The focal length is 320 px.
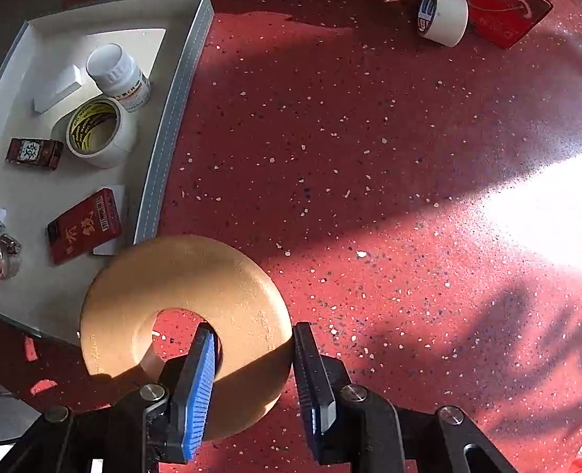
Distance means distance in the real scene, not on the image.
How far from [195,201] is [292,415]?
0.170 meters

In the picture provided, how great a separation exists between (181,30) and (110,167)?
0.133 meters

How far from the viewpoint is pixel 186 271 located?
4.15 inches

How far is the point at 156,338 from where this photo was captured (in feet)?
0.682

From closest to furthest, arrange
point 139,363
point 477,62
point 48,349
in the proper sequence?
point 139,363
point 48,349
point 477,62

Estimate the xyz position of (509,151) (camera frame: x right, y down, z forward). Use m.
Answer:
(0.194, -0.075, 0.229)

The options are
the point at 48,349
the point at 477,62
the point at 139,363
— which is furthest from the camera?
the point at 477,62

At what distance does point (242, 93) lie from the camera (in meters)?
0.224

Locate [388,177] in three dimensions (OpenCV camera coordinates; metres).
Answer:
(0.071, -0.042, 0.222)

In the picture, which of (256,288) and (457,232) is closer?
(256,288)

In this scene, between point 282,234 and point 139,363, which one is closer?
point 139,363

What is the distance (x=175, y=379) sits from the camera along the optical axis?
3.28 inches

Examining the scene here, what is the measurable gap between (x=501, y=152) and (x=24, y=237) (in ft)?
1.362

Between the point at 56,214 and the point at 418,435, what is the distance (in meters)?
0.270

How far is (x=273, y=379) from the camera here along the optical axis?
4.31 inches

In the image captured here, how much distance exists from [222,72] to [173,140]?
0.069m

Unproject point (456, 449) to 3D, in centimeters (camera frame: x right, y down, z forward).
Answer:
(4.0, 4.8, 5.5)

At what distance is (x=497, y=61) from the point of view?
237 mm

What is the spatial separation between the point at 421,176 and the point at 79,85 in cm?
29.0

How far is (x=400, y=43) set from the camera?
23.3cm

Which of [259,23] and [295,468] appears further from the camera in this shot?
[259,23]

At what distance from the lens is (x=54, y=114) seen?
212 millimetres

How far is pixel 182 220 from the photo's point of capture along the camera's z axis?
21.6 centimetres
